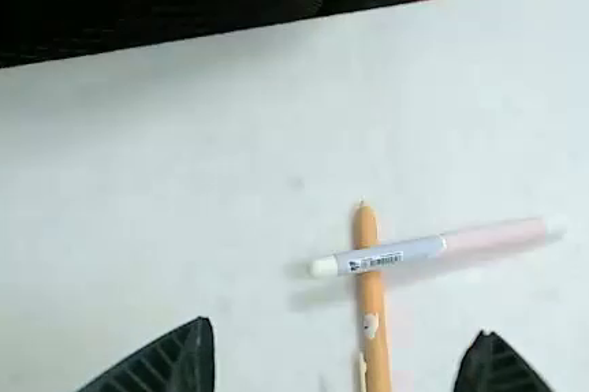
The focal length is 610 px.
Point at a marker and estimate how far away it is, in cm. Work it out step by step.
Pixel: (510, 232)
Edges: (310, 269), (553, 225)
Span in pixels = sqrt((553 - 310)^2 + (269 - 225)^2) = 247 px
True span ≈ 13.8 cm
Depth = focal length * true span / span in pixels = 610 * 13.8 / 247 = 34.1 cm
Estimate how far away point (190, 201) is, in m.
0.36
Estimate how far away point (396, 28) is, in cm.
39.8
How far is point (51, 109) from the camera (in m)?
0.39
